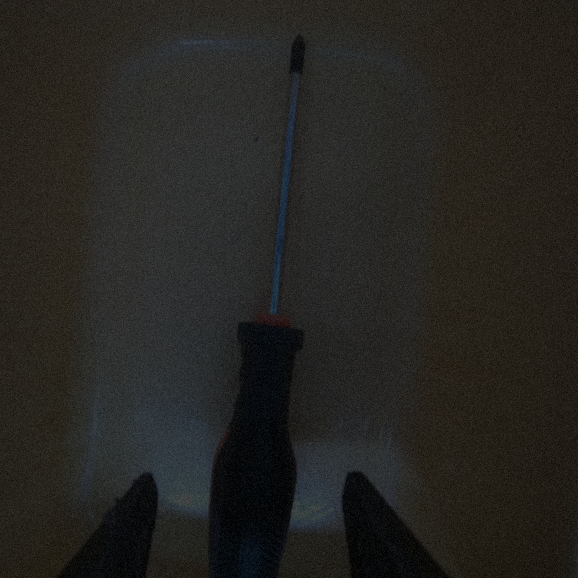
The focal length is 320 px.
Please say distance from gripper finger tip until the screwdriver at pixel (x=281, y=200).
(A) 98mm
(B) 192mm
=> (A)
